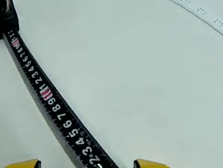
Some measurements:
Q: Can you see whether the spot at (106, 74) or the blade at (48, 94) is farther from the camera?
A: spot at (106, 74)
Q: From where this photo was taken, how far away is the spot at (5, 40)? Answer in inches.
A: 8.6
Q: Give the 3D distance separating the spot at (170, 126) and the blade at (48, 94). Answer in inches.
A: 5.1
